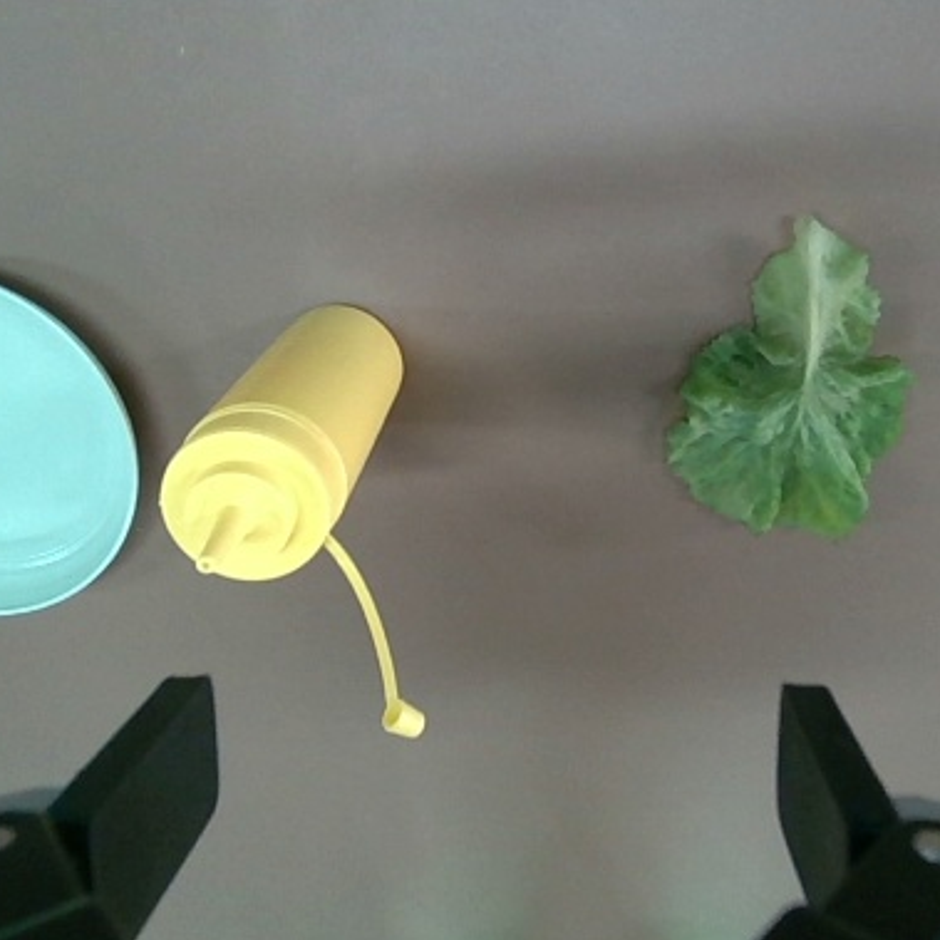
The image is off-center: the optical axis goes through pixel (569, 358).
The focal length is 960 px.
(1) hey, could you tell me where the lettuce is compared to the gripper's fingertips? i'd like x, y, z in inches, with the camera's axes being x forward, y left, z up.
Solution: 12.7, -4.9, 1.3
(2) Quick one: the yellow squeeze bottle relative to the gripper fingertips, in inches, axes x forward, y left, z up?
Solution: 6.8, 3.8, 0.7
